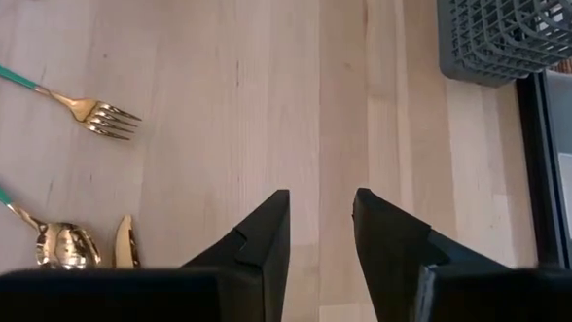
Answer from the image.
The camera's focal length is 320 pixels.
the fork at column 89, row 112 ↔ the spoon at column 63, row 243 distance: 9.3 cm
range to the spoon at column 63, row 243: 20.7 cm
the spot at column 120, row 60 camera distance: 24.7 cm
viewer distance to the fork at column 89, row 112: 23.3 cm
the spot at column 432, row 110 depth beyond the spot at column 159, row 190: 7.6 cm
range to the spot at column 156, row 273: 3.7 cm
